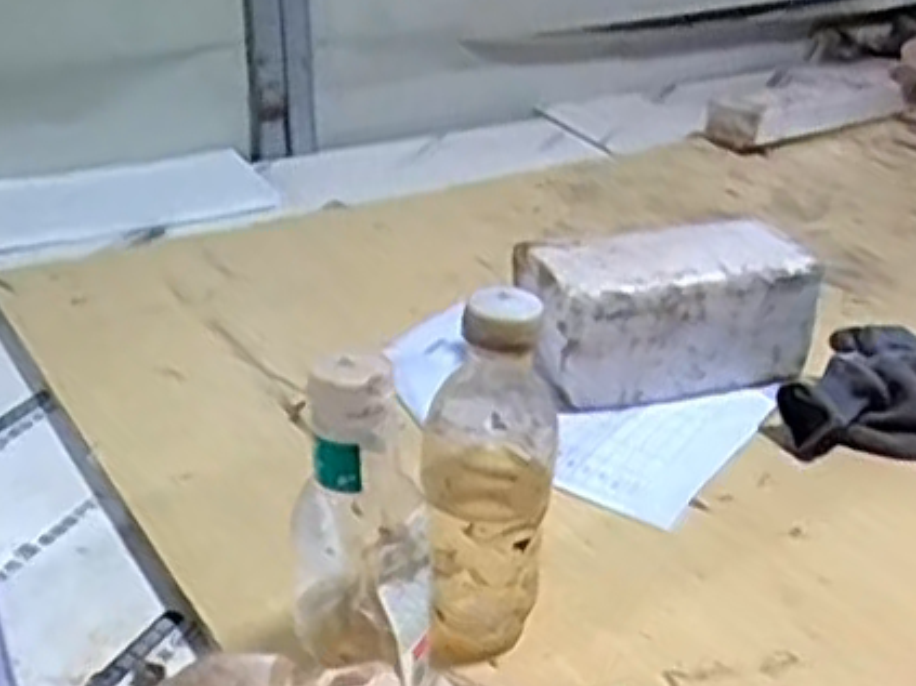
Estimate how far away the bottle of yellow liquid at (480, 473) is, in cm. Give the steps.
Edge pixels: (488, 287), (488, 661)
Actual size ≈ 20.5 cm
Apparent size = 661 - 287 = 374 px
Focal length ≈ 1250 px
Distance from the camera = focal length × actual size / apparent size = 1250 × 20.5 / 374 = 68.5 cm
